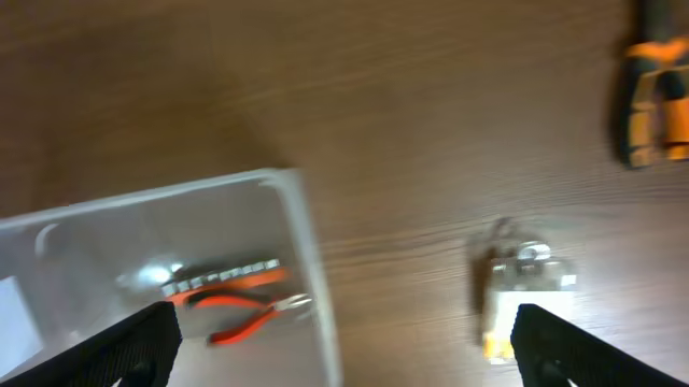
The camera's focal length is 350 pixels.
To reach the pliers at x=657, y=71, the hand has to go right.
For the arm to point straight at the pliers at x=657, y=71, its up/down shift in the gripper's own frame is 4.4 cm up.
